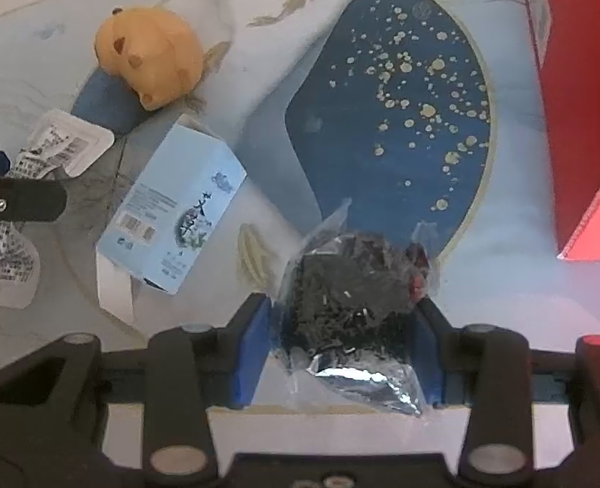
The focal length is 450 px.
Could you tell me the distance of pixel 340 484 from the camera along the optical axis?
0.189 ft

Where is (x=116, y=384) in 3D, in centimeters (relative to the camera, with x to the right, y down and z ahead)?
(-4.1, 3.2, 9.1)

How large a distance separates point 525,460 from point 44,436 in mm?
75

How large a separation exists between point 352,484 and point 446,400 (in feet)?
0.15

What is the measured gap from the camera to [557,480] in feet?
0.16

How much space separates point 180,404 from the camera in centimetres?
7.5

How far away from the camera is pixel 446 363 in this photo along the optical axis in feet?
0.31

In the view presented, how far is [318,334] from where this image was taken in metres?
0.12

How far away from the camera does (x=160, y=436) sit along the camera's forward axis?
0.07m

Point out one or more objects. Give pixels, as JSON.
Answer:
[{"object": "red box", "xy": [577, 61]}]

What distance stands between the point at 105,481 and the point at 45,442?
0.56 inches

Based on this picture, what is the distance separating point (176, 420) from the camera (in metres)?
0.07

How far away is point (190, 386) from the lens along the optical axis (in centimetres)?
8.1

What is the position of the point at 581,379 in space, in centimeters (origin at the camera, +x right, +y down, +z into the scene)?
(5.7, 3.1, 7.7)

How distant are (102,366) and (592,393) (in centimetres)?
10.0
